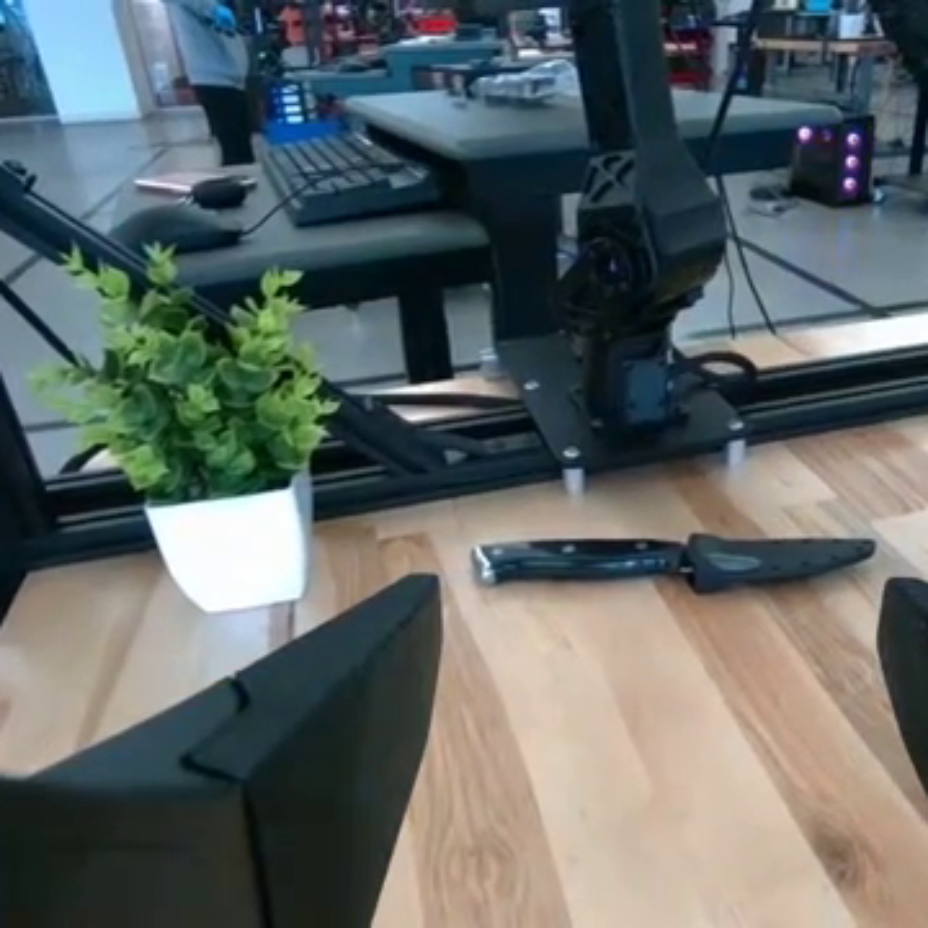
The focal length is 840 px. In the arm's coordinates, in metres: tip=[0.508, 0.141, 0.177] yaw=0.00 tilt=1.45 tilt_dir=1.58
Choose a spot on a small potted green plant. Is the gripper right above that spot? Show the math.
Small potted green plant: pixel (202, 408)
Going straight down, the gripper lands: below the picture
Gap right in the picture ≈ -0.175 m
Gap up in the picture ≈ 0.236 m
Picture right, in the arm's axes = (cos(yaw), sin(yaw)) = (cos(0.00), sin(0.00)) = (1.000, 0.000)
Picture up, in the arm's axes = (-sin(yaw), cos(yaw)) = (0.000, 1.000)
Move = gap right × picture right + gap up × picture up = -0.175 × (1.000, 0.000) + 0.236 × (0.000, 1.000) = (-0.175, 0.236) m
Target = tip + move = (0.508, 0.141) + (-0.175, 0.236) = (0.333, 0.377) m
Distance to move = √((-0.175)² + 0.236²) = 0.294 m
Lined up (within 0.02 m)? 0.294 ≥ 0.02, so no
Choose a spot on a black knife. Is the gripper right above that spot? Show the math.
Black knife: pixel (717, 563)
Going straight down, the gripper lands: below the picture
Gap right in the picture ≈ 0.043 m
Gap up in the picture ≈ 0.258 m
Picture right, in the arm's axes = (cos(yaw), sin(yaw)) = (cos(0.00), sin(0.00)) = (1.000, 0.000)
Picture up, in the arm's axes = (-sin(yaw), cos(yaw)) = (0.000, 1.000)
Move = gap right × picture right + gap up × picture up = 0.043 × (1.000, 0.000) + 0.258 × (0.000, 1.000) = (0.043, 0.258) m
Target = tip + move = (0.508, 0.141) + (0.043, 0.258) = (0.551, 0.399) m
Distance to move = √(0.043² + 0.258²) = 0.262 m
Lined up (within 0.02 m)? 0.262 ≥ 0.02, so no
